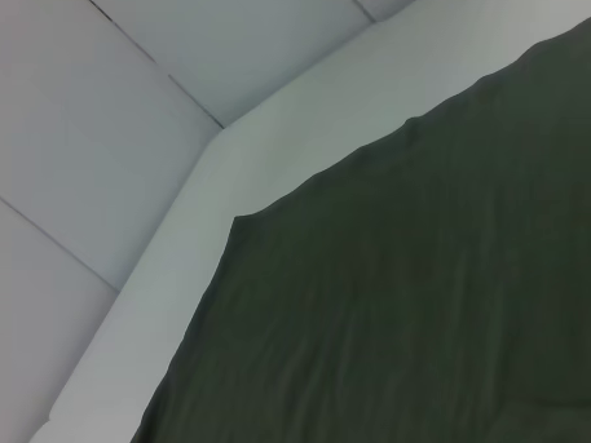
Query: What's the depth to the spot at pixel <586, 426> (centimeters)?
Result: 38.0
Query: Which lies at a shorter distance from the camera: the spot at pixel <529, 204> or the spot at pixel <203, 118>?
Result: spot at pixel <529, 204>
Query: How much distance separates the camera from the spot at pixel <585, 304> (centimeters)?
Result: 43.7
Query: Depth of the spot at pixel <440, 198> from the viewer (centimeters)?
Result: 63.6
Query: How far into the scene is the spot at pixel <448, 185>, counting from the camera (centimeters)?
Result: 64.2
